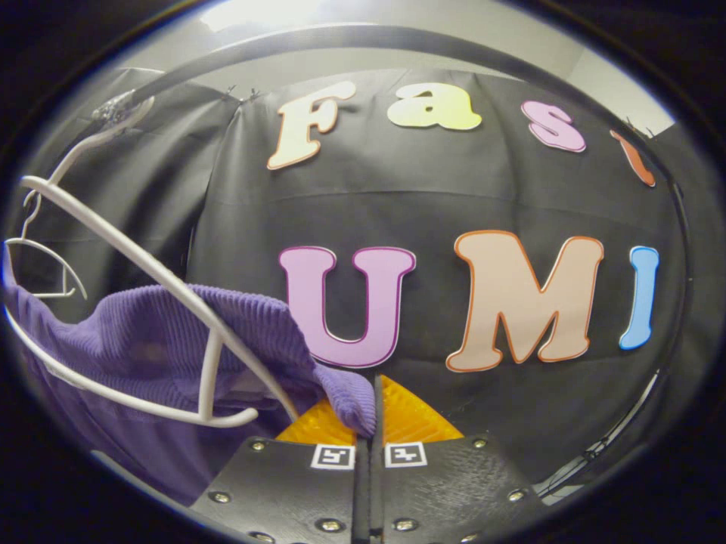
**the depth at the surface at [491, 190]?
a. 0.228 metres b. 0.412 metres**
b

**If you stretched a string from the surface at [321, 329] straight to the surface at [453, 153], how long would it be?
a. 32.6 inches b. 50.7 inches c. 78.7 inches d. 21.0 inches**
d

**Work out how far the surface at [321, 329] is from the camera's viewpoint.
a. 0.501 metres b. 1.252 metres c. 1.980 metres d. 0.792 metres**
a

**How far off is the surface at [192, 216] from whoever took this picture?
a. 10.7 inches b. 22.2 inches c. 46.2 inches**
b

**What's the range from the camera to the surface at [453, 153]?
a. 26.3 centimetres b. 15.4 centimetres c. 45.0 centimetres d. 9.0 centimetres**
c

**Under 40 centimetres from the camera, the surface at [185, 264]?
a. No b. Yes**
a

